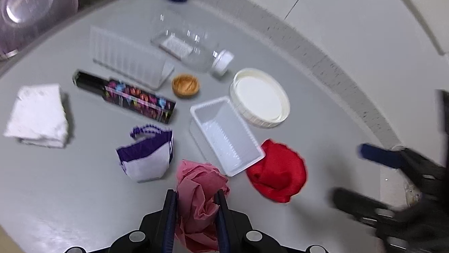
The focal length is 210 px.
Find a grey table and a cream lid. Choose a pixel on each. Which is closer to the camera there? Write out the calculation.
Grey table: pixel (58, 198), depth ≈ 16.3 cm
Cream lid: pixel (261, 98), depth ≈ 28.7 cm
Depths: 16.3 < 28.7
Closer to the camera: grey table
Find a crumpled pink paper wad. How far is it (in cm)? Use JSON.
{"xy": [199, 211], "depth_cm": 11.3}
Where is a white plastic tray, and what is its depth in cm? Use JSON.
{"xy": [225, 138], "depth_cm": 25.0}
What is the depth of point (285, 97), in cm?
29.6
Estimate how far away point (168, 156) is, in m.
0.185
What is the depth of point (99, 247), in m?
0.158
